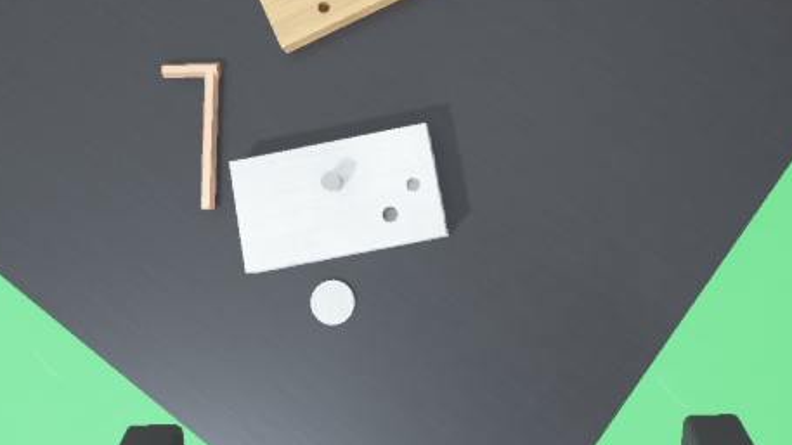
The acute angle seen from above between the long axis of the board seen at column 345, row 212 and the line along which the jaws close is 10 degrees.
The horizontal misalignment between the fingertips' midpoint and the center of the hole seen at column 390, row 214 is 8 centimeters.
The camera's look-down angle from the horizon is 82 degrees.
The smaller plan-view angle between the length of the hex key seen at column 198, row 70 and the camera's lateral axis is 90 degrees.
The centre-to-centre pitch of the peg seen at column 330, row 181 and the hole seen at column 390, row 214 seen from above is 3 centimeters.
